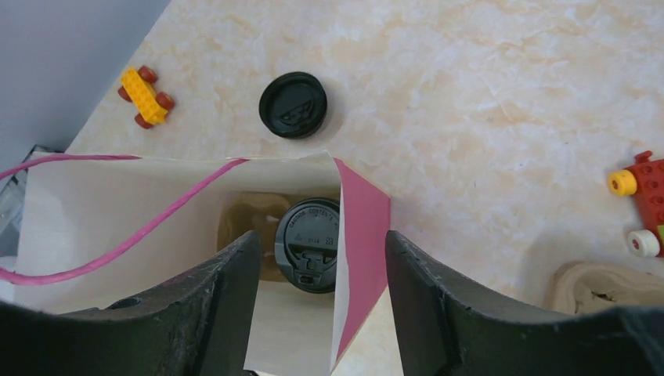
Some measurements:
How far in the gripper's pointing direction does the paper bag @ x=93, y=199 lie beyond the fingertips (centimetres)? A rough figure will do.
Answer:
Around 8 cm to go.
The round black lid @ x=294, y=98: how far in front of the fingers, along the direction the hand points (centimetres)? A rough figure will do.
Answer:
Looks like 32 cm.
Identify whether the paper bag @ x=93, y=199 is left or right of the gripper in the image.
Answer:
Confirmed: left.
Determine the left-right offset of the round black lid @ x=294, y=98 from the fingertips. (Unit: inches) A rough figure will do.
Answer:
Estimate: 2 in to the left.
